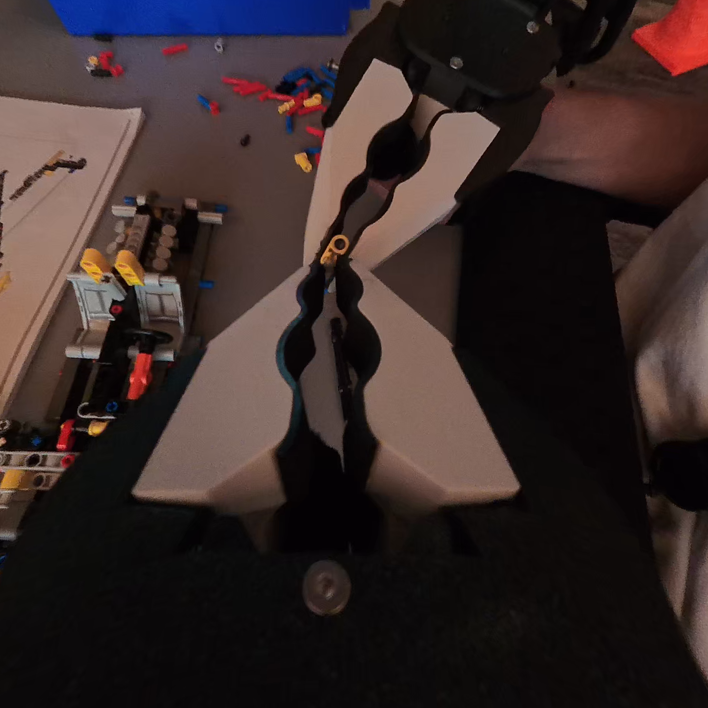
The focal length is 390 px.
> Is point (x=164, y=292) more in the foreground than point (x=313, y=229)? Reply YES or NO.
NO.
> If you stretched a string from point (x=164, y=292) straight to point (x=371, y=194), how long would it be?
0.175 m.
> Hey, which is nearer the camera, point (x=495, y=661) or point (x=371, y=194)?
Point (x=495, y=661).
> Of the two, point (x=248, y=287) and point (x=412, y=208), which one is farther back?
Point (x=248, y=287).
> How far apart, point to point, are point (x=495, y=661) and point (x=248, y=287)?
0.236 m.
